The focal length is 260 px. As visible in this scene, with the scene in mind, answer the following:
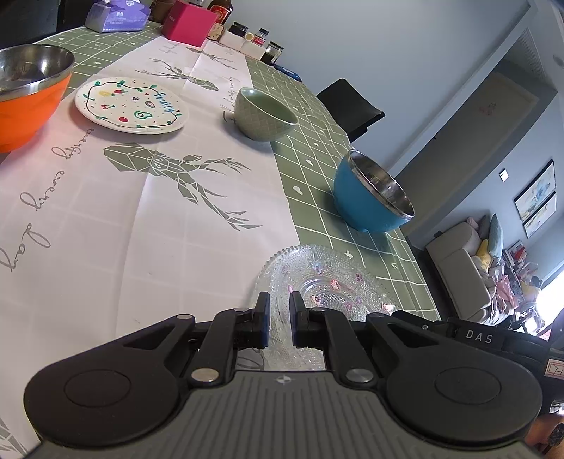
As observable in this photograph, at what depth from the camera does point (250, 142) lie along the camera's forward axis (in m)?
0.35

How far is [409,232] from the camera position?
2.48 metres

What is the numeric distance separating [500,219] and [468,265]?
3.570 ft

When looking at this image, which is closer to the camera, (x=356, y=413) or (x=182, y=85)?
(x=356, y=413)

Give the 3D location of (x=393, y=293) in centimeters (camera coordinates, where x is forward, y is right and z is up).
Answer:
(31.1, 14.2, -7.5)

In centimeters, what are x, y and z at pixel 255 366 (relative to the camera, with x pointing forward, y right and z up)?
(14.8, -1.7, -8.1)

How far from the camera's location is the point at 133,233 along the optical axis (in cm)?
16.6

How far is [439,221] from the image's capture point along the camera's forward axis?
89.39 inches

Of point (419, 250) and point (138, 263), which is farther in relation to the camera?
point (419, 250)

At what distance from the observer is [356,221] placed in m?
0.34

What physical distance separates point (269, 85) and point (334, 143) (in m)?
0.28

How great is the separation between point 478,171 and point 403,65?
1.50 meters

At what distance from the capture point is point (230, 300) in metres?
0.18

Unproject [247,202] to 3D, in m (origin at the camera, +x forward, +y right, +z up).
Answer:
(0.262, -0.035, 0.033)

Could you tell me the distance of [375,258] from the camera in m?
0.34

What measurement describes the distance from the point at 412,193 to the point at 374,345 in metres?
2.85

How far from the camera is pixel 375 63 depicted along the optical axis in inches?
41.08

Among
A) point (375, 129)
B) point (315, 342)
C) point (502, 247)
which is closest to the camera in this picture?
point (315, 342)

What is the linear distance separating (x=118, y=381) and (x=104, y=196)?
16.7 centimetres

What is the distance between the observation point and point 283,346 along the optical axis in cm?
15.2

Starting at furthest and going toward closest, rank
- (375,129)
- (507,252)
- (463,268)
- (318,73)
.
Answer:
(507,252) → (463,268) → (375,129) → (318,73)

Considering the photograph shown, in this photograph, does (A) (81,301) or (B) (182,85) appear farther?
(B) (182,85)

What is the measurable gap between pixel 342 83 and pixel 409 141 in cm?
75.5
